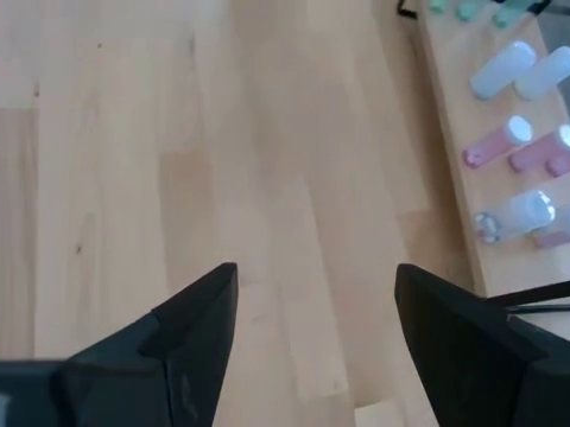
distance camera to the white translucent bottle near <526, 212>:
327 mm.
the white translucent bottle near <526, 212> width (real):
33 mm.
